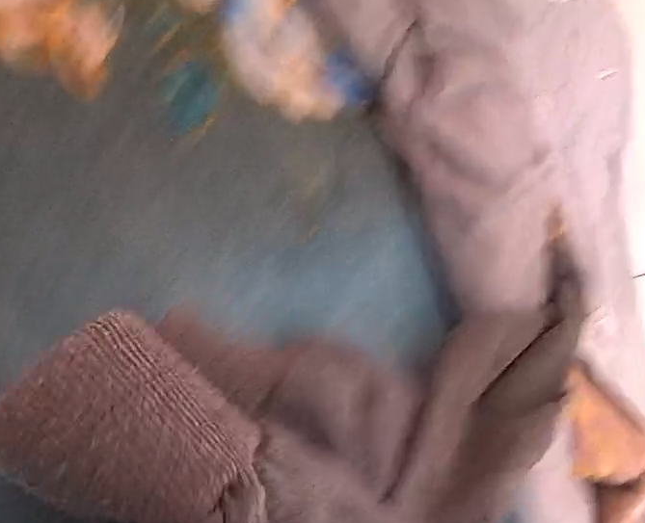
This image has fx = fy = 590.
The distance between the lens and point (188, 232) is 26.4 cm.
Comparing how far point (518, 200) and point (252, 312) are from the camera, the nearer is point (252, 312).
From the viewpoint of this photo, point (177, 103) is 28.8 cm away.
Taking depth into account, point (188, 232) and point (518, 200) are 28.8 cm apart.
